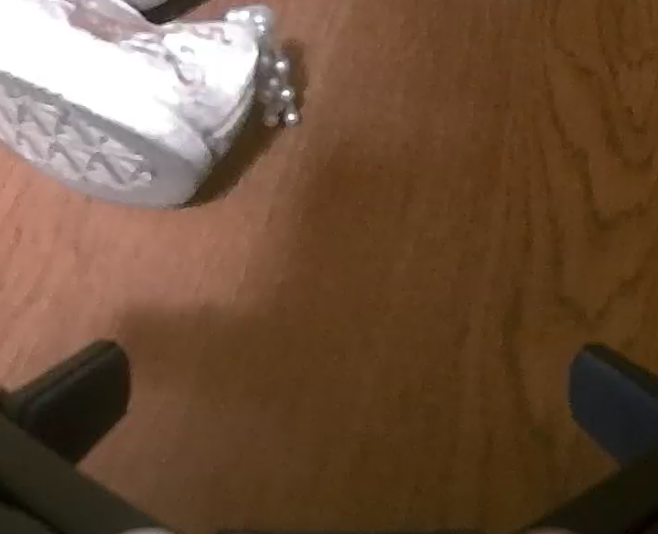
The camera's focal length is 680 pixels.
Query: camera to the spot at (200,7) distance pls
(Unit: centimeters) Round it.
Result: 28 centimeters
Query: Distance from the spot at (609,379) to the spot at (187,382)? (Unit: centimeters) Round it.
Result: 13 centimeters
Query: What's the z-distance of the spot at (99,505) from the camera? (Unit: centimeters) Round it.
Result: 7 centimeters
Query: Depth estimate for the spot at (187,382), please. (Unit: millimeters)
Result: 208 millimeters
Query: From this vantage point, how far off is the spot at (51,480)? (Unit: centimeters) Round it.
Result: 7 centimeters
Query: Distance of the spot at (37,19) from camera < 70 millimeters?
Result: No
